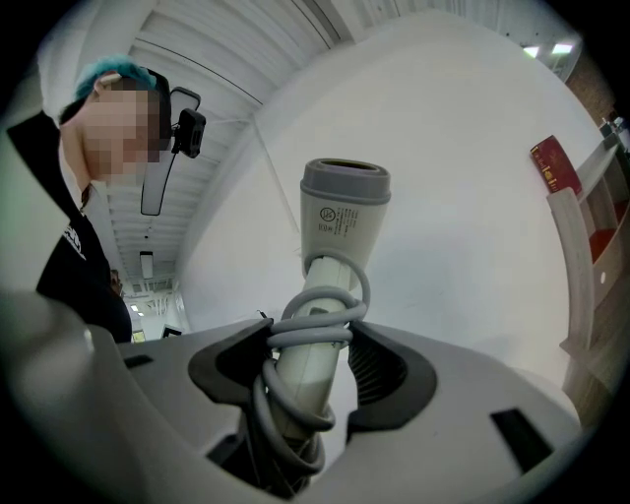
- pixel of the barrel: (x=340, y=221)
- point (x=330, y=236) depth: 11.3 cm
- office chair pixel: office chair not visible
